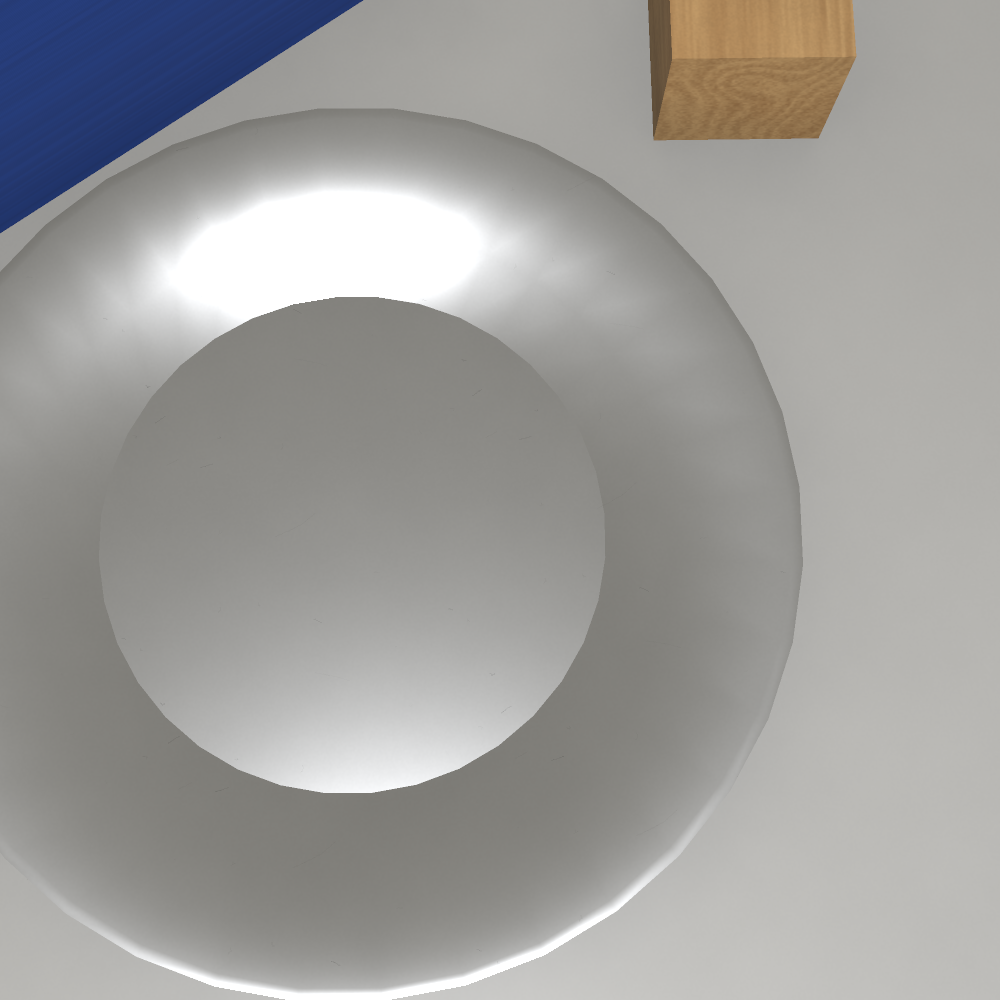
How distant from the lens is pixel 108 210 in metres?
0.410

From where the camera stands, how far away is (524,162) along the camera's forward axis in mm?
413

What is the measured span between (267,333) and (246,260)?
0.066 ft

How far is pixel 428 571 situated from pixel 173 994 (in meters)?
0.122

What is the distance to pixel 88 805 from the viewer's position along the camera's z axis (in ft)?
1.247

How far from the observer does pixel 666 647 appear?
391 mm

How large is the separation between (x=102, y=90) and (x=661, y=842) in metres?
0.236

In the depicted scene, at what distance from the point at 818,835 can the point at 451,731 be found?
0.096 metres

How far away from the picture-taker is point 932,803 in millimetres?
393

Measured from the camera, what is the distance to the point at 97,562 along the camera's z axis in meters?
0.401

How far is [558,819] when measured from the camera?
0.381 metres

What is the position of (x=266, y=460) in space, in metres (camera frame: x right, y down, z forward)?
(-0.061, -0.010, 0.408)

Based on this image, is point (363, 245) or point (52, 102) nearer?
point (52, 102)

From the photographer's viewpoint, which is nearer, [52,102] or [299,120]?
[52,102]

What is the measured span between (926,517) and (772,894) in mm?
106

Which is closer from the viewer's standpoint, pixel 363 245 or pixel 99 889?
pixel 99 889

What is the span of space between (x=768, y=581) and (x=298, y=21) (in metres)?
0.200

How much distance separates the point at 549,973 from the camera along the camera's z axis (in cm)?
38.4

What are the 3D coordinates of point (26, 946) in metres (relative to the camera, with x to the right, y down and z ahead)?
(-0.118, 0.111, 0.385)

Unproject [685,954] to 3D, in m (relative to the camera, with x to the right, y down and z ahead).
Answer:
(0.046, 0.113, 0.385)

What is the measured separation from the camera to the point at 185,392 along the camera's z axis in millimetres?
412
